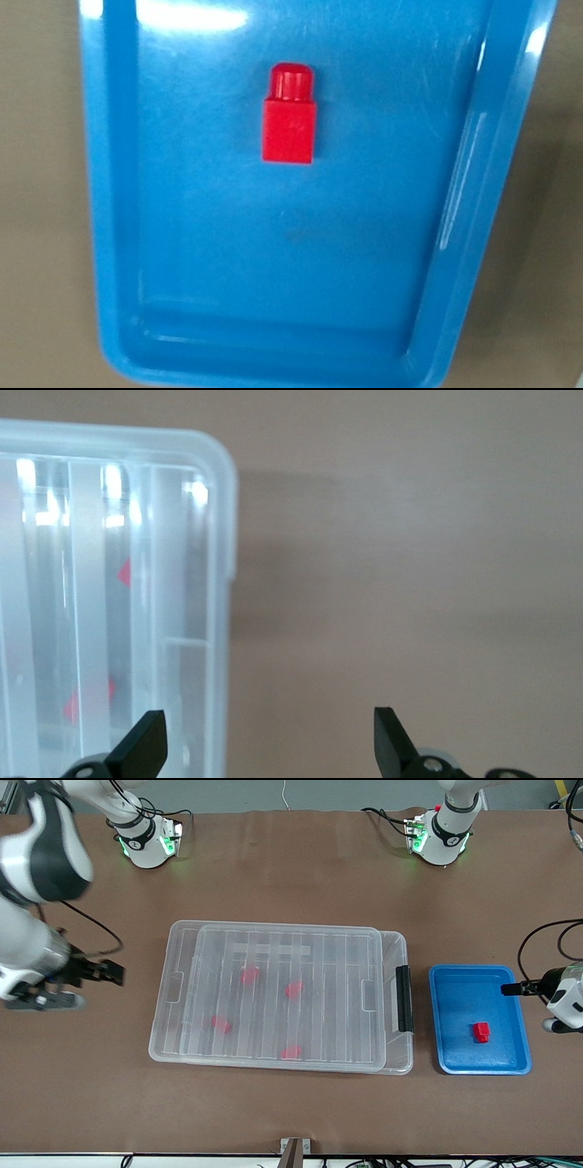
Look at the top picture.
the red block at (289,118) z distance from camera ... 11 inches
the red block at (289,118) tip-to-tip length ... 2 inches
